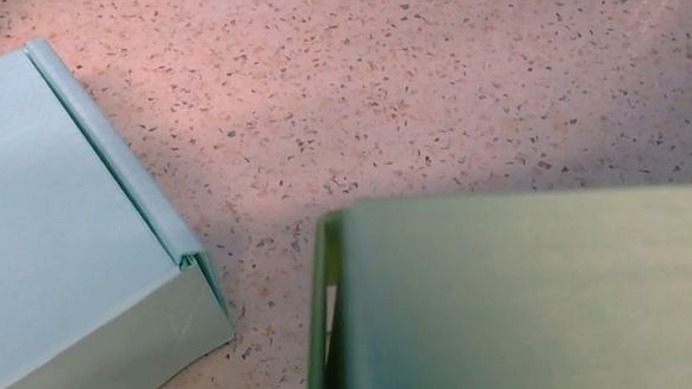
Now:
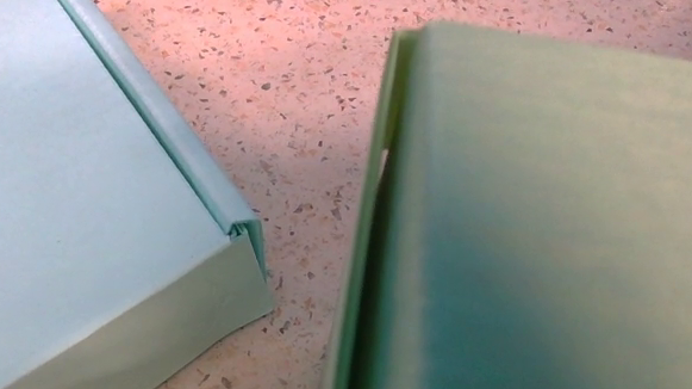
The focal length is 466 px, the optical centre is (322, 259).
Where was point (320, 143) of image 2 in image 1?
[281, 183]
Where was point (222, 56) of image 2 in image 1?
[191, 109]
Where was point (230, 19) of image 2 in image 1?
[200, 76]
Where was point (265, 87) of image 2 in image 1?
[230, 134]
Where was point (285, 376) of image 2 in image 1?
out of view
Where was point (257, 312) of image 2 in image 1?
[219, 339]
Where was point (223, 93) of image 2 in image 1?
[192, 142]
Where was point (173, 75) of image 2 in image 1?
[147, 128]
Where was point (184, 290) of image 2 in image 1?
[139, 317]
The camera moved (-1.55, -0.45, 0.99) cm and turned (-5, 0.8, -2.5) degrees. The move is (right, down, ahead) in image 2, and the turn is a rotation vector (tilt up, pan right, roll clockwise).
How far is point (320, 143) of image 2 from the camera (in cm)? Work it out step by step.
Same point in image 1: (281, 183)
Lens distortion: small
With the camera's turn undone = (281, 183) rotated by (5, -0.8, 2.5) degrees = (278, 139)
Shift in x = 278 − 320 = -42 px
Pixels from centre = 278 − 322 = -44 px
Depth = (focal length × move right − pixels from centre × move ahead) / shift = (466 × (-1.55) − (-44) × 0.99) / (-42) = (-722.3 − (-43.56)) / (-42) = -678.74 / (-42) = 16.2 cm
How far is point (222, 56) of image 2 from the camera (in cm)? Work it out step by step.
Same point in image 1: (191, 109)
Lens distortion: small
With the camera's turn undone = (191, 109) rotated by (5, -0.8, 2.5) degrees = (187, 56)
Shift in x = 187 − 222 = -35 px
Pixels from centre = 187 − 322 = -135 px
Depth = (focal length × move right − pixels from centre × move ahead) / shift = (466 × (-1.55) − (-135) × 0.99) / (-35) = (-722.3 − (-133.65)) / (-35) = -588.65 / (-35) = 16.8 cm
